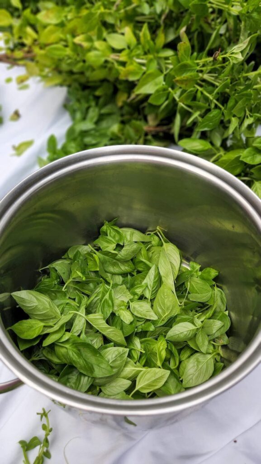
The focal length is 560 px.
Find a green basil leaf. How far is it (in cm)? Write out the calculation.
Location: (84, 358)
Edge pixels: (55, 344), (112, 373)
Apparent size = √((112 − 55)² + (373 − 344)²) = 64 px
Actual size ≈ 5.8 cm
Distance from the camera = focal length × actual size / apparent size = 560 × 5.8 / 64 = 50.8 cm
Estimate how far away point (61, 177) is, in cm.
57.2
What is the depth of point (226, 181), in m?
0.557
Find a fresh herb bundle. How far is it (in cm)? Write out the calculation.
Location: (125, 318)
Edge pixels: (10, 327), (229, 322)
Apparent size = √((229 − 10)² + (327 − 322)²) = 219 px
Actual size ≈ 21.8 cm
Distance from the camera = focal length × actual size / apparent size = 560 × 21.8 / 219 = 55.7 cm
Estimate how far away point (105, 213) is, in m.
0.639
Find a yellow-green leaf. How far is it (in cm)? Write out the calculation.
Location: (149, 82)
Edge pixels: (135, 93), (162, 74)
Apparent size = √((162 − 135)² + (93 − 74)²) = 33 px
Actual size ≈ 3.8 cm
Distance from the camera = focal length × actual size / apparent size = 560 × 3.8 / 33 = 64.5 cm
